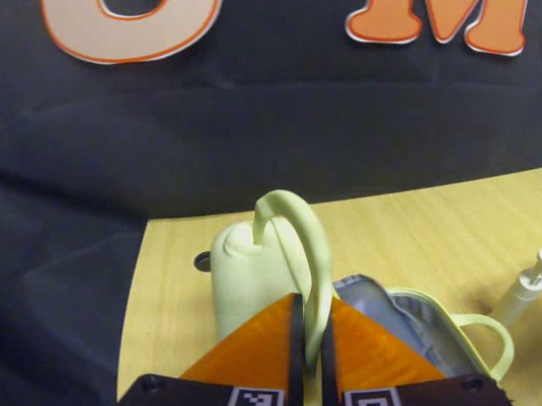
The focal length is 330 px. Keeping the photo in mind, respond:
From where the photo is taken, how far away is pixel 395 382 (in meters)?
0.081

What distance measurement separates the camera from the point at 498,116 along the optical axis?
1.885 feet

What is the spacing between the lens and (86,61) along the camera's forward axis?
1.333 ft

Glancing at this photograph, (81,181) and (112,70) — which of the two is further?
(81,181)

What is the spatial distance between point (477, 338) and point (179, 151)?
62.4 centimetres

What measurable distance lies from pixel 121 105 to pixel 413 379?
1.825 feet

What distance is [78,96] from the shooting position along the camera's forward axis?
449 mm

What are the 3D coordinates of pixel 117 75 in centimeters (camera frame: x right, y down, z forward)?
(-25.2, -21.9, 43.8)

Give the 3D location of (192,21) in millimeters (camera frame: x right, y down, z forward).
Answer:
(-121, -288, 387)

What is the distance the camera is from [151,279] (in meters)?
0.570

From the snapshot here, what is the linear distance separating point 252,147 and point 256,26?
0.248 m

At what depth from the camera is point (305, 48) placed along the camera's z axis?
1.463 feet

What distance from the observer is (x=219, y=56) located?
442 millimetres

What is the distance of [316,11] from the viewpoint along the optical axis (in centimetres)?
39.9

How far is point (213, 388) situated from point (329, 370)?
39 mm

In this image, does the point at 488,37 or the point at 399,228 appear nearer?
the point at 488,37

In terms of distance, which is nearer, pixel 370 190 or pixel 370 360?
pixel 370 360
